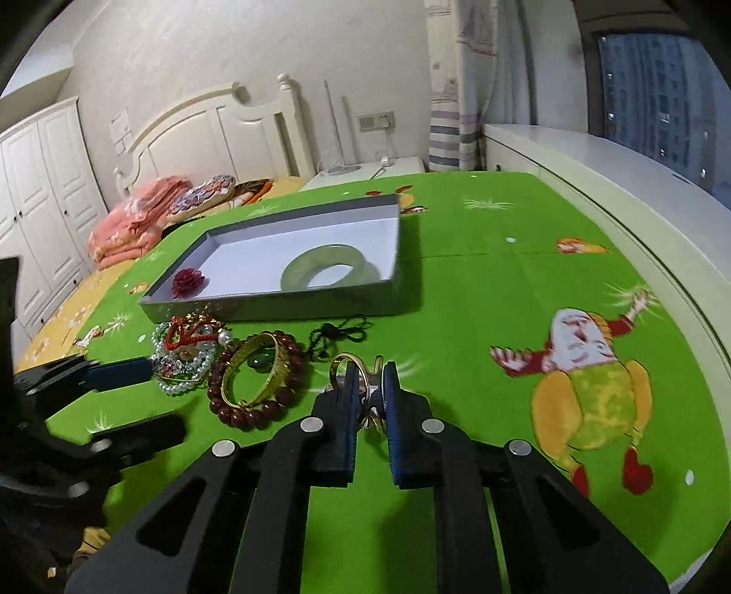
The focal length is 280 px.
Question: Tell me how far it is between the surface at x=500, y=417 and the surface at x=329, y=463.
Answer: approx. 105 mm

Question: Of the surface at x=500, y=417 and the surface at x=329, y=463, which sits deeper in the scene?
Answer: the surface at x=500, y=417

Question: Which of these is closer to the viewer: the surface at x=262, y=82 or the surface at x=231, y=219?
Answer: the surface at x=231, y=219

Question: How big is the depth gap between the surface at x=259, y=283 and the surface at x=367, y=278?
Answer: approx. 43 mm

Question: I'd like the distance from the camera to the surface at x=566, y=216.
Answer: approx. 278 mm

